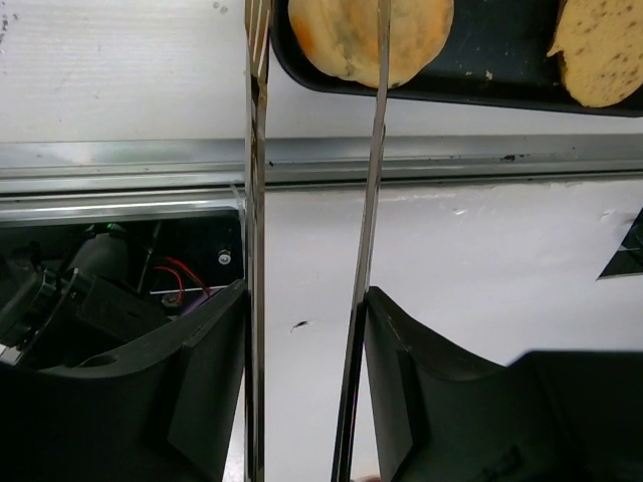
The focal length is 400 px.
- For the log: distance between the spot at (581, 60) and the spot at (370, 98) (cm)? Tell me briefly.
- ~15.7 cm
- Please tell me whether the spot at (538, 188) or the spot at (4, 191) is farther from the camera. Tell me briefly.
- Looks like the spot at (538, 188).
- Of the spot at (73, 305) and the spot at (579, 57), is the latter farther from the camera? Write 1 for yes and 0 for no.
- 1
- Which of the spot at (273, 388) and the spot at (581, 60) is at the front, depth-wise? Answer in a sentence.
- The spot at (581, 60) is in front.
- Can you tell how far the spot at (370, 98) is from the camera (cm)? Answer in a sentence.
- It's roughly 29.3 cm from the lens.
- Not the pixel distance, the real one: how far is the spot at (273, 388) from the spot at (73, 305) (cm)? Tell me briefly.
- Around 29.7 cm, point to point.
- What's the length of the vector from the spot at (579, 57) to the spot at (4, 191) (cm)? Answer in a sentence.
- It's about 42.4 cm.
